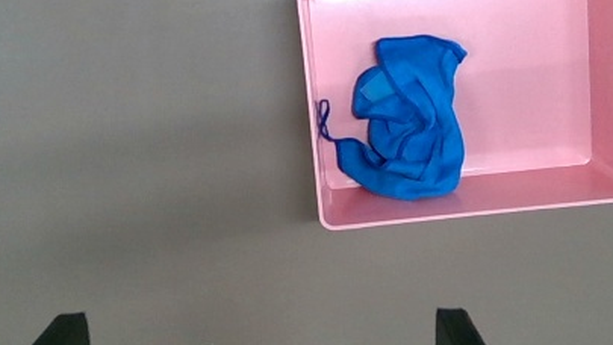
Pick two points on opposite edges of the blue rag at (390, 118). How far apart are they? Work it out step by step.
Real size ≈ 16.6 cm
Edge pixels: (390, 195), (392, 38)
Size in pixels = √((392 − 390)² + (195 − 38)²) = 157 px
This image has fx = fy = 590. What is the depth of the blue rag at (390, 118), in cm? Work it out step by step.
Depth = focal length × real size / size in pixels = 590 × 16.6 / 157 = 62.4 cm
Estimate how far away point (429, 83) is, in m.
0.612
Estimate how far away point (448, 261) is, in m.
0.678
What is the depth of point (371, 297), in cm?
68.5
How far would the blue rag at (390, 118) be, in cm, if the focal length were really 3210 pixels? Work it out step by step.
Depth = focal length × real size / size in pixels = 3210 × 16.6 / 157 = 339.4 cm
